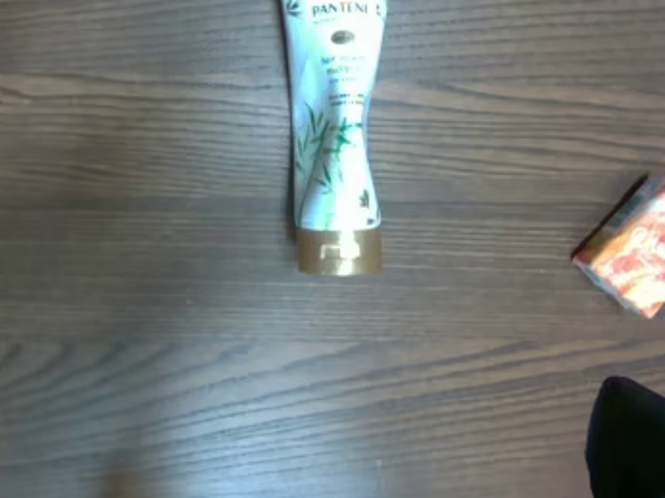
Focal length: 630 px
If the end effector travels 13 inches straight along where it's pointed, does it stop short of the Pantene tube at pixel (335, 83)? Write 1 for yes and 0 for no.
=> 0
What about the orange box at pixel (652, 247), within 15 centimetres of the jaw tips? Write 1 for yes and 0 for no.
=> 0
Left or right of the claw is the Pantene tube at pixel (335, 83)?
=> Right!
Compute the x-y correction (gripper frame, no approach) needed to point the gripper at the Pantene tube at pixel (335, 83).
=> Right: 1.9 inches, down: 1.0 inches
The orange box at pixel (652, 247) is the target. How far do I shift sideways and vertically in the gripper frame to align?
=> Right: 9.3 inches, down: 4.5 inches
